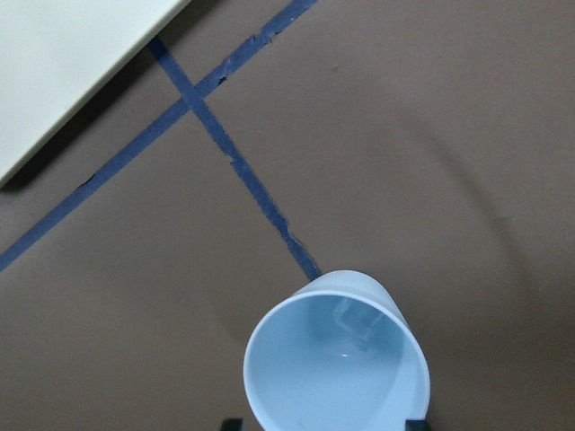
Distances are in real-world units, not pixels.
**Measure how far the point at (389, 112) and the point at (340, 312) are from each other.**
distance from the point at (389, 112) to the point at (340, 312) is roughly 11.8 centimeters

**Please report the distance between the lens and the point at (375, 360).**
The range from the camera to the point at (375, 360) is 23.6 centimeters.

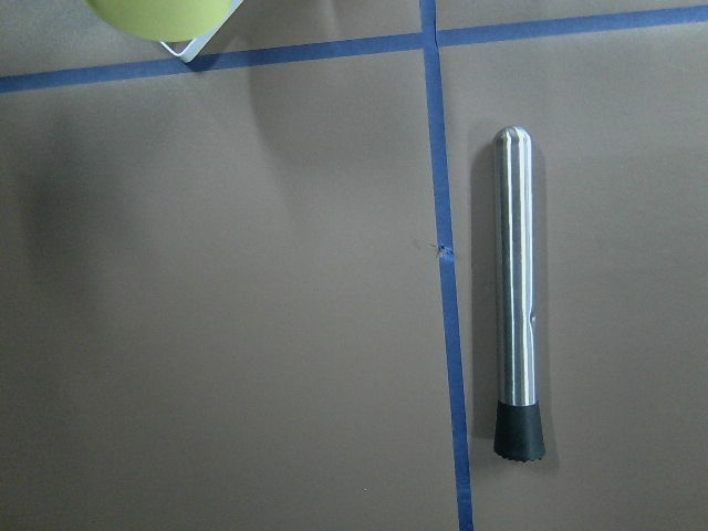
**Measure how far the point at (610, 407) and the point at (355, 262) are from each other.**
distance from the point at (610, 407) to the point at (355, 262) is roughly 19.7 centimeters

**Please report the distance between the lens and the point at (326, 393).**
The range from the camera to the point at (326, 393) is 34.7 centimeters.

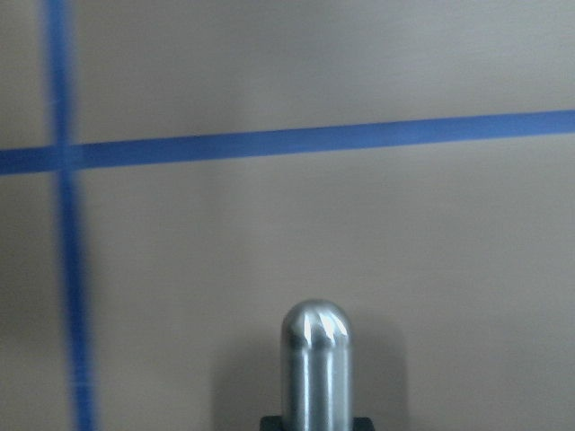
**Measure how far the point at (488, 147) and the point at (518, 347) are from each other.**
distance from the point at (488, 147) to the point at (518, 347) is roughly 8.1 centimeters

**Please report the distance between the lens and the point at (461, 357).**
The range from the camera to the point at (461, 357) is 16.6 centimeters.

